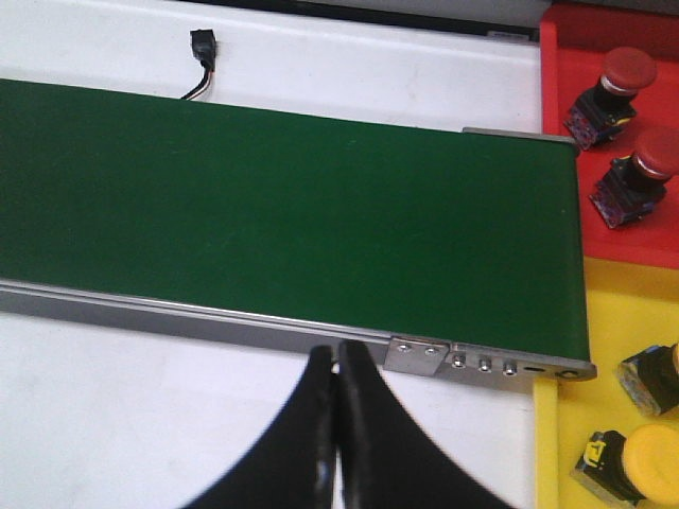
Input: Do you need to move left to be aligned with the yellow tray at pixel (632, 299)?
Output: nope
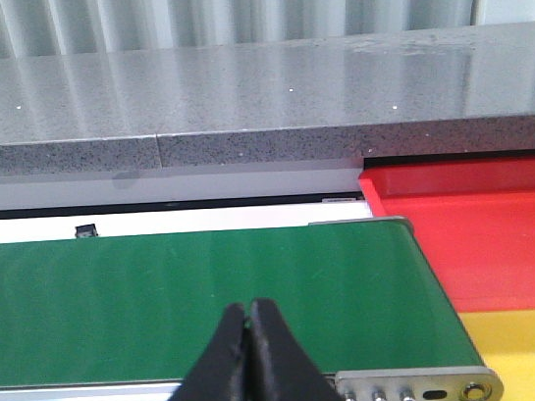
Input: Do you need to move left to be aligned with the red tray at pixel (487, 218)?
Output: nope
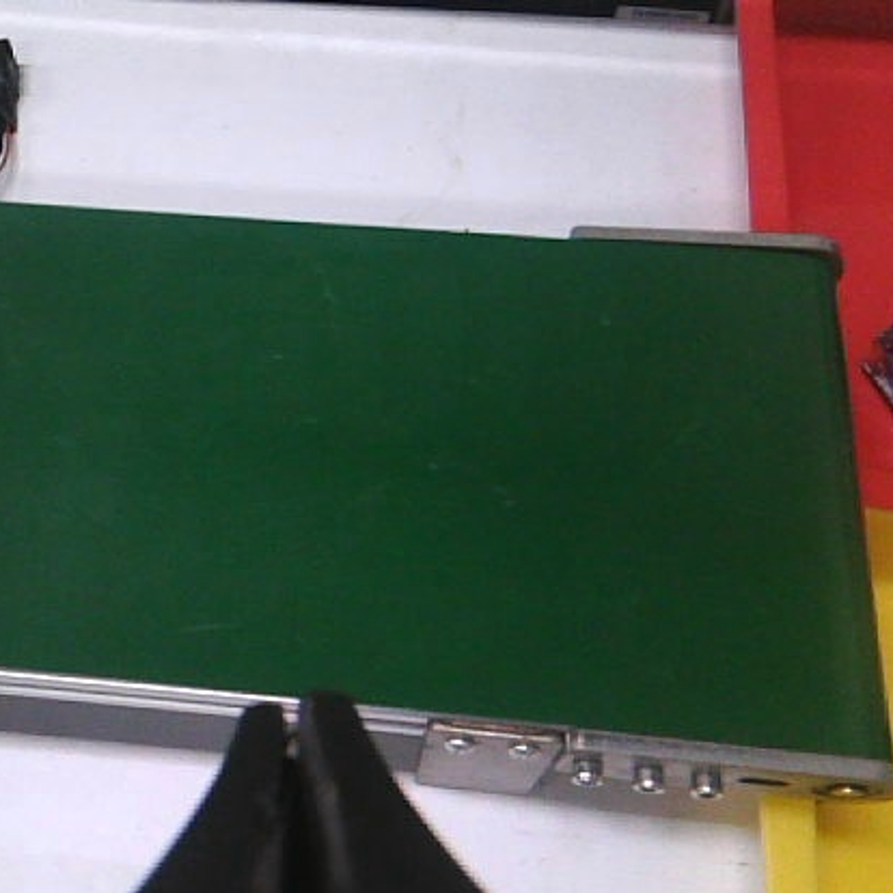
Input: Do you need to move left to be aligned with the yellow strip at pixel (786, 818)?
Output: nope
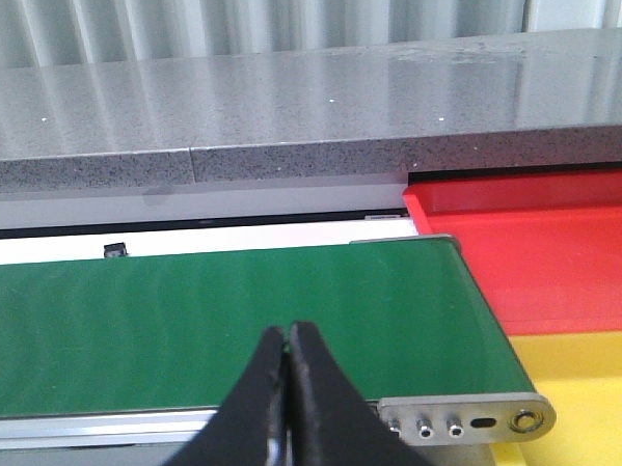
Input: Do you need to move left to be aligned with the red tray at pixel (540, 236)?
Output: nope
